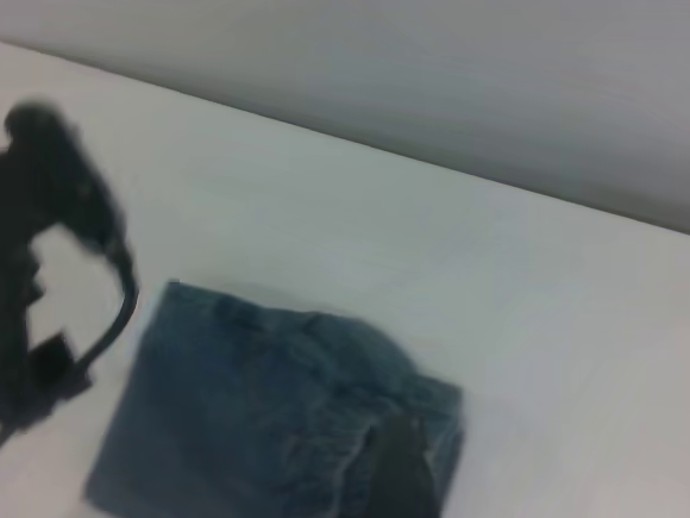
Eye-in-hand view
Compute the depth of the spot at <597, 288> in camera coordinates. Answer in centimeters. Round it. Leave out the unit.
64
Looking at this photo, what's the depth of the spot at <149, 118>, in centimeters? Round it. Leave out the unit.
86
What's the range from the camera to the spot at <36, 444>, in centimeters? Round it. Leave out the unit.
66
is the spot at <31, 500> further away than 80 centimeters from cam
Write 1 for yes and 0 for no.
0
